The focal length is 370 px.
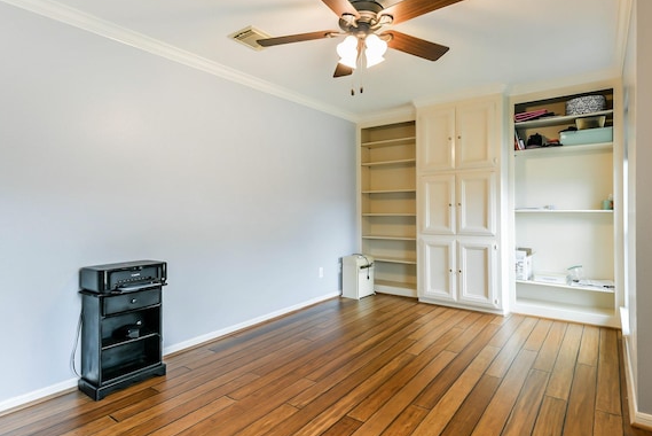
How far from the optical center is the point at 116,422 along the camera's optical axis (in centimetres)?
206

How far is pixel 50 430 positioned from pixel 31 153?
160cm

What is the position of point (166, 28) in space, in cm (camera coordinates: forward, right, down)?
(262, -115, -137)

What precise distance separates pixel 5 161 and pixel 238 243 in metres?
1.86

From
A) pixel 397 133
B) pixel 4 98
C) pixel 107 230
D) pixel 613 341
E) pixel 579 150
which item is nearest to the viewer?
pixel 4 98

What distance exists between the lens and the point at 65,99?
7.84 feet

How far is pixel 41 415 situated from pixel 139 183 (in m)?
1.57

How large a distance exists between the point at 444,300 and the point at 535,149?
6.43ft

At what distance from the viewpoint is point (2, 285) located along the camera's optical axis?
7.05ft

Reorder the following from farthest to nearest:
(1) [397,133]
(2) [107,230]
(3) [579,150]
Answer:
(1) [397,133] → (3) [579,150] → (2) [107,230]

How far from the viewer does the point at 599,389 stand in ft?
7.88

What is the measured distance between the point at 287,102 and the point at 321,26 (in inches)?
60.1

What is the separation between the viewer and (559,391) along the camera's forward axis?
239cm

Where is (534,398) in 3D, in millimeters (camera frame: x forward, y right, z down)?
(2311, 1300, 1123)

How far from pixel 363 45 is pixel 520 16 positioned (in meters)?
1.08

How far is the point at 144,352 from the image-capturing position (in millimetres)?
2722

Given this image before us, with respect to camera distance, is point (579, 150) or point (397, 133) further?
point (397, 133)

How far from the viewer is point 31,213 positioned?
2.25 m

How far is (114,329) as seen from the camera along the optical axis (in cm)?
255

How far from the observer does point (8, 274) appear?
217 centimetres

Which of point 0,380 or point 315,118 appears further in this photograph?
point 315,118

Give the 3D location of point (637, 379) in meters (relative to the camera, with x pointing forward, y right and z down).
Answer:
(2.04, 1.71, 0.88)

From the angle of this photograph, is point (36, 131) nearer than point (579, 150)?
Yes
